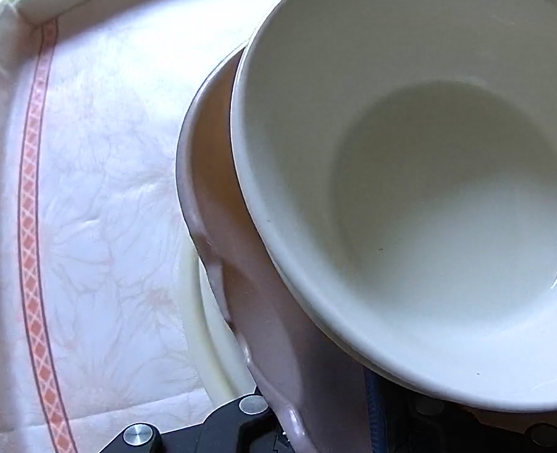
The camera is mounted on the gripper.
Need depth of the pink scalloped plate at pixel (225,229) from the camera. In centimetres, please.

8.3 cm.

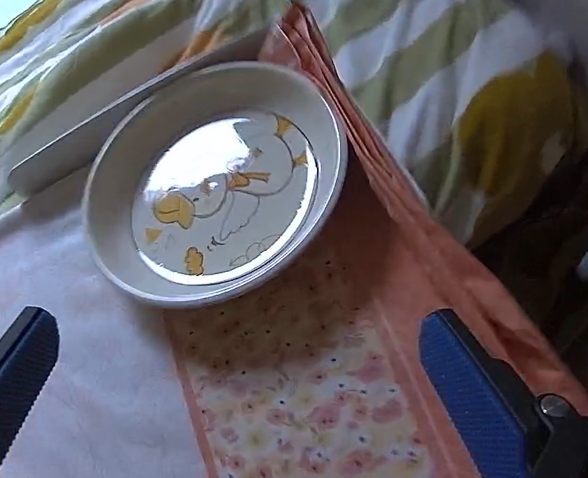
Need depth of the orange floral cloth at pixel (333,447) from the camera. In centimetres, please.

19.3 cm.

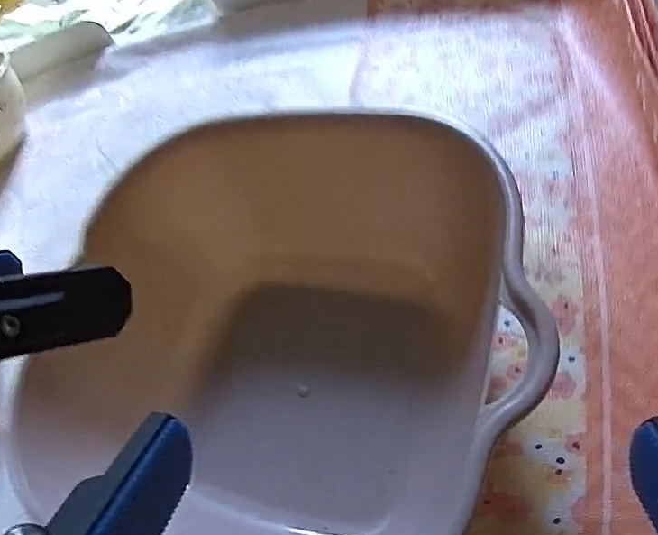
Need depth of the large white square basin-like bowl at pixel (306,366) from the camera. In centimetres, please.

19.9 cm.

